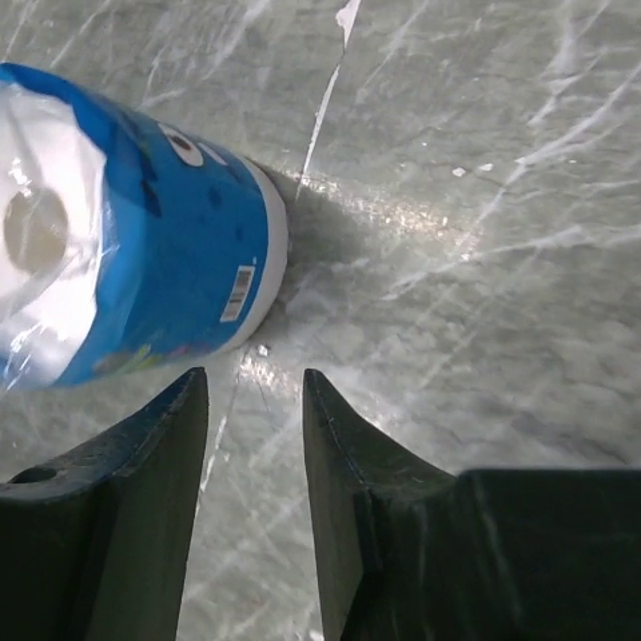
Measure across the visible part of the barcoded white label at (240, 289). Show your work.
Real size: about 2.5 cm
Edges: (229, 321), (249, 265)
Apparent size = sqrt((249 - 229)^2 + (321 - 265)^2) = 59 px
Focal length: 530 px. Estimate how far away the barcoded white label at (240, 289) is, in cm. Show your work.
Depth = focal length * real size / apparent size = 530 * 2.5 / 59 = 22.5 cm
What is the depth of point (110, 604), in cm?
7.0
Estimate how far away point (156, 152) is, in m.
0.174
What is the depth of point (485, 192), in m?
0.213
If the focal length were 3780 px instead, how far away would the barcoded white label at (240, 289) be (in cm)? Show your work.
Depth = focal length * real size / apparent size = 3780 * 2.5 / 59 = 160.2 cm
